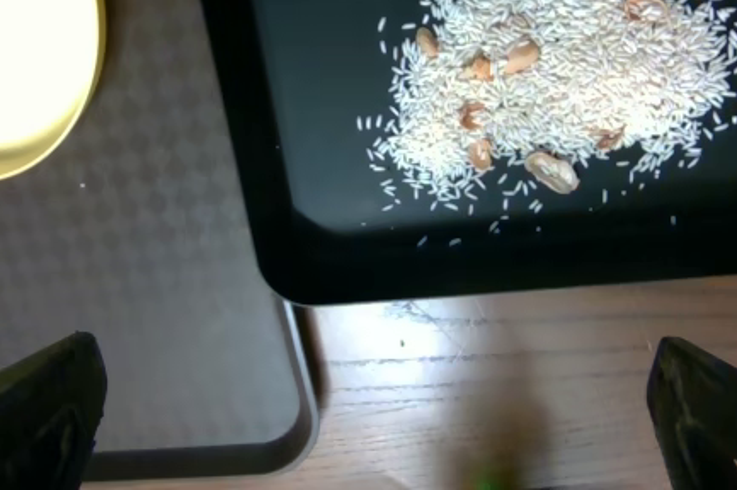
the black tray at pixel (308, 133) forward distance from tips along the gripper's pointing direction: 20.2 centimeters
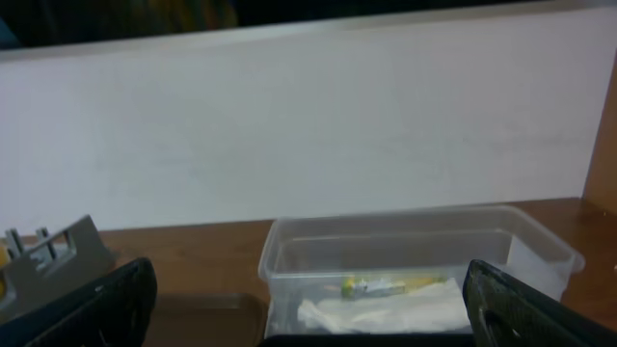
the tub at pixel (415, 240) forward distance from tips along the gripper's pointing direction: 27.5 centimeters
